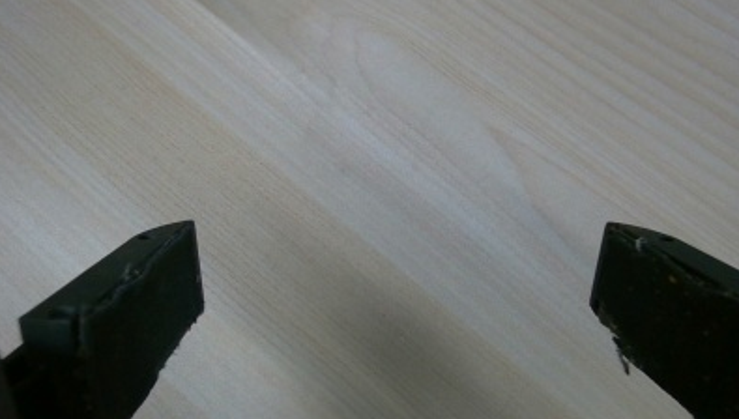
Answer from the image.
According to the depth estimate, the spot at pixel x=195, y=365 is 13.9 cm from the camera.
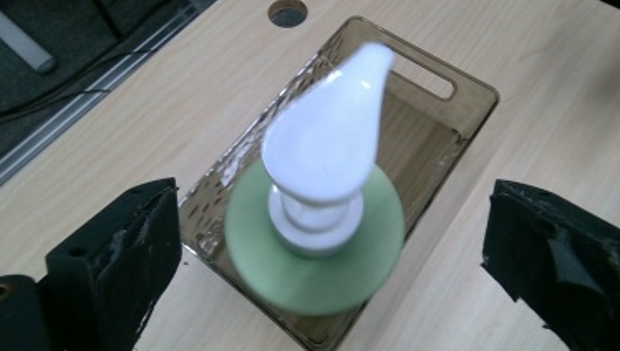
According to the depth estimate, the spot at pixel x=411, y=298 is 32.2 cm from the camera.
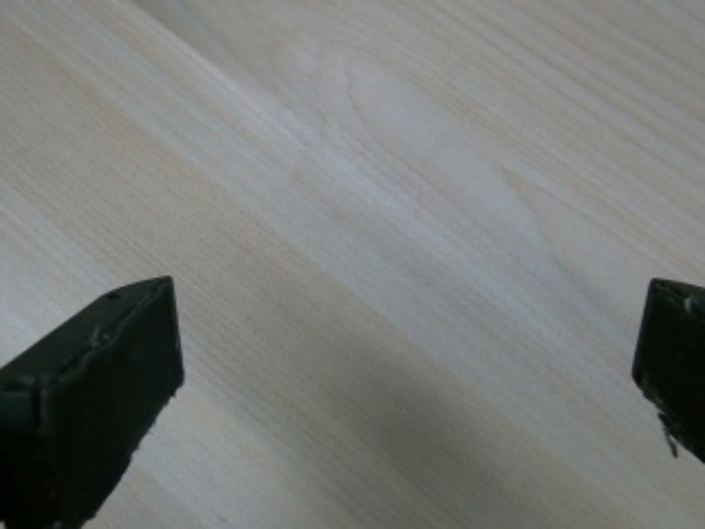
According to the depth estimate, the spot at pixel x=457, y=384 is 15.2 cm from the camera.
